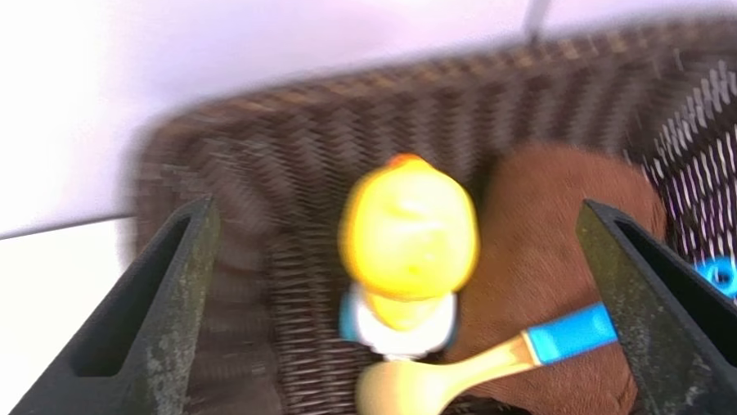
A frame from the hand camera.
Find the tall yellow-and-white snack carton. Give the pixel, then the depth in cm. I can't tell, because I don't see any tall yellow-and-white snack carton.
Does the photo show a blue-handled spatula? Yes.
